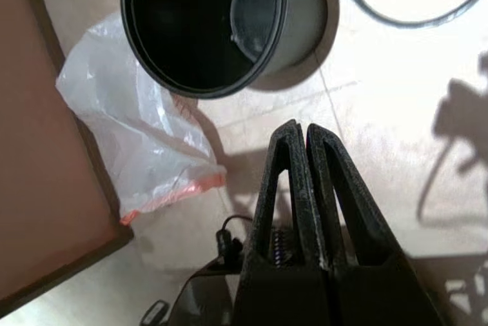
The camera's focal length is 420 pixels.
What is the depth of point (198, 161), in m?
0.785
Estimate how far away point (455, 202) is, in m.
0.726
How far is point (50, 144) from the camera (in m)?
0.922
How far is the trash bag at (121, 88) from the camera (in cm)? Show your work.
True span ≈ 36.0 cm
Opposite edges: (92, 27), (175, 201)
Span in pixels = √((175 − 92)² + (201 − 27)²) = 193 px
Depth = focal length × true span / span in pixels = 420 × 36.0 / 193 = 78.3 cm
